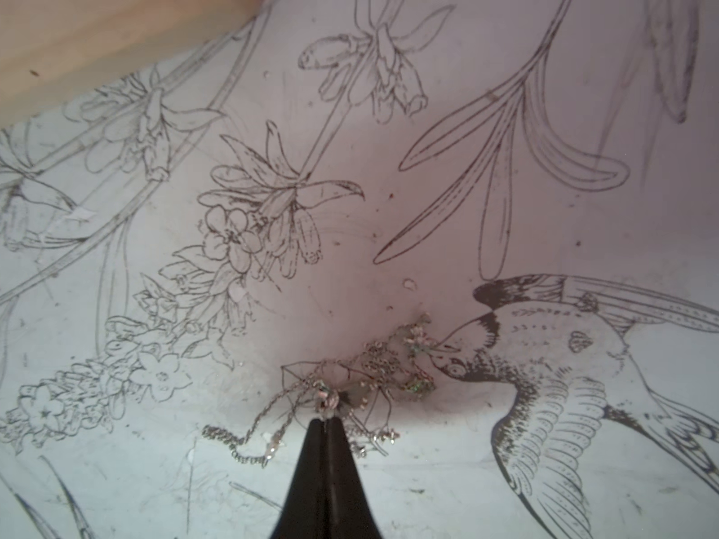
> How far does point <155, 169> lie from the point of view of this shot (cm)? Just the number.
9.4
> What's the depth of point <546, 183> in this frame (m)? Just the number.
0.105
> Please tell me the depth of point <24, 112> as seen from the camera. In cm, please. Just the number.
8.4
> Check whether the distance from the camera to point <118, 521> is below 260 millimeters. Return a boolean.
true
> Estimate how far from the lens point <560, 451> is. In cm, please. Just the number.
12.4
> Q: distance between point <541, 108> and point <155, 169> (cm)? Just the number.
12.5
